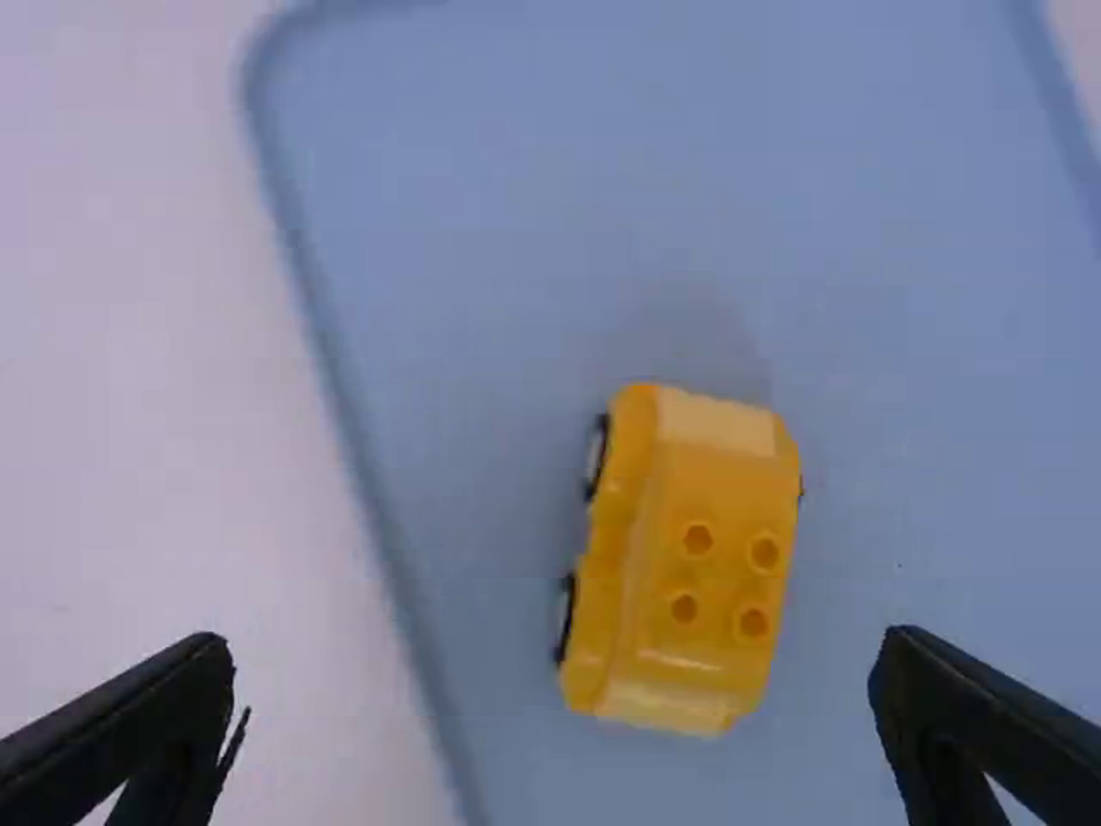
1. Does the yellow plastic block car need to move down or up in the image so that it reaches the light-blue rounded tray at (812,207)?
up
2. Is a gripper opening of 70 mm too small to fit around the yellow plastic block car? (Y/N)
N.
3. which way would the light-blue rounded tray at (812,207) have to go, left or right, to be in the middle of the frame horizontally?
left
